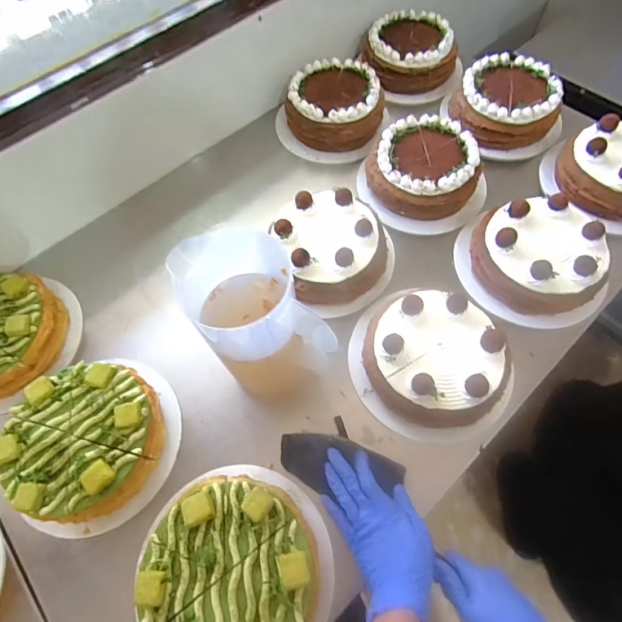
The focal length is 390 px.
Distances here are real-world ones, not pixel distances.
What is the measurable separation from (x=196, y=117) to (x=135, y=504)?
2.093ft

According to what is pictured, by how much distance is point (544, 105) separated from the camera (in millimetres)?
641

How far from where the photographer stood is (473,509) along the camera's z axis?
42.98 inches

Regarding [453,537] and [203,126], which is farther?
[453,537]

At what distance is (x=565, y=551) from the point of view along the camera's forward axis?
0.780 meters

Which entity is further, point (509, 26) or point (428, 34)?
point (509, 26)

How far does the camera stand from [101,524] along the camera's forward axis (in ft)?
1.481

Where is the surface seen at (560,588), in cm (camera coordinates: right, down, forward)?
(50.3, 56.1, 78.4)

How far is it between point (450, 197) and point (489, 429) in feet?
1.123

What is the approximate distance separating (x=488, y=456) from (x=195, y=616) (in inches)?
39.54

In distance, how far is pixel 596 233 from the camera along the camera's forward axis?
52.2 cm

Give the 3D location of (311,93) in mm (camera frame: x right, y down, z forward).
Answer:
(1, -381, 682)

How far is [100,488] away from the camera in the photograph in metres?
0.413

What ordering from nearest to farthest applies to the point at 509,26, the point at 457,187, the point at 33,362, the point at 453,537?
the point at 33,362 → the point at 457,187 → the point at 453,537 → the point at 509,26

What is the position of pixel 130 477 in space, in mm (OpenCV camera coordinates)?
(-203, 187, 436)

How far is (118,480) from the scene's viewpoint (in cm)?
42.7

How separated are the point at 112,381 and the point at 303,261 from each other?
28.4 cm

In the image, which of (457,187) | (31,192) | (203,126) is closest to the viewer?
(457,187)

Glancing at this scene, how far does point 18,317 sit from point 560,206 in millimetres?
754

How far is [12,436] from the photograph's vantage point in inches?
17.22

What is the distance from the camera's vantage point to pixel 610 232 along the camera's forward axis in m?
0.587

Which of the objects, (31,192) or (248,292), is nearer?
(248,292)

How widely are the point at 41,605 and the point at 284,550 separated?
0.934 feet
